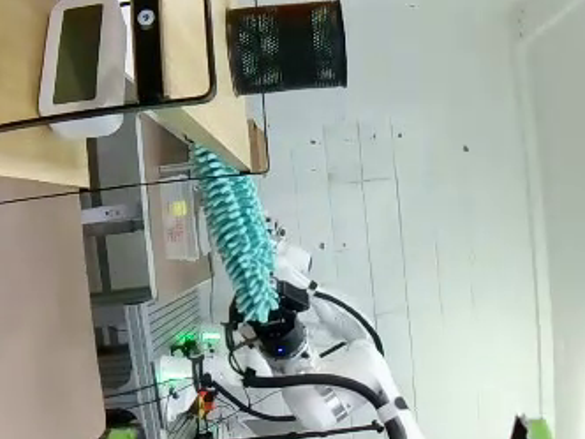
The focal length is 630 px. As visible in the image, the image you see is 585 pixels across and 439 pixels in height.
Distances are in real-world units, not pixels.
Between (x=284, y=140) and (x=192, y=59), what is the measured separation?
11.910 feet

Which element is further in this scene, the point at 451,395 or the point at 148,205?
the point at 451,395

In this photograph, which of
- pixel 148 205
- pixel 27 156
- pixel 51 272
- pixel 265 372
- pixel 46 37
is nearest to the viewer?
pixel 27 156

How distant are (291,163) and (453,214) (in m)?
1.04

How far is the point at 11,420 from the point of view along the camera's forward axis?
69.9 centimetres

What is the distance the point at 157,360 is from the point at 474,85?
2662 millimetres

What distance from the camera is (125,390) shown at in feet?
6.49

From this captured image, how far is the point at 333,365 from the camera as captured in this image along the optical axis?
1.01 m

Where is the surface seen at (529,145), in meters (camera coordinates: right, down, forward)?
(1.457, -0.477, 3.742)

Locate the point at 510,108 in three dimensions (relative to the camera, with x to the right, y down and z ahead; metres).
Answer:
(1.335, -0.705, 3.752)

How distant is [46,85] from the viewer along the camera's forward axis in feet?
1.77

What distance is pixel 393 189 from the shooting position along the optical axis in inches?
150.96

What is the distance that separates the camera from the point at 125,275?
9.451 ft

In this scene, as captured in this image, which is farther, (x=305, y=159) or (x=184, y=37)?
(x=305, y=159)

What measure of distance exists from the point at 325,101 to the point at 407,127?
0.53m

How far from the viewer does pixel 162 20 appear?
25.6 centimetres

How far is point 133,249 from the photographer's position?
288.9 cm

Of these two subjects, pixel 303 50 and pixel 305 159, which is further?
pixel 305 159

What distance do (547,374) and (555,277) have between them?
2.180 ft

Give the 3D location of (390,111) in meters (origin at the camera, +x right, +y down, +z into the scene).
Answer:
(0.591, -0.662, 3.826)

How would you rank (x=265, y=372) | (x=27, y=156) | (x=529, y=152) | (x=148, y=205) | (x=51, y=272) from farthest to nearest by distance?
(x=529, y=152) → (x=148, y=205) → (x=265, y=372) → (x=51, y=272) → (x=27, y=156)

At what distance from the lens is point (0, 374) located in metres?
0.69

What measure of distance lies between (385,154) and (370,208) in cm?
34.5
